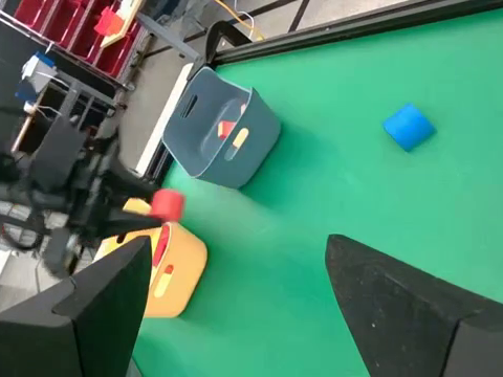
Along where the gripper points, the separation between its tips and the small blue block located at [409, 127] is 208mm.
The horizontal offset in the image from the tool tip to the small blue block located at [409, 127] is 174mm right.
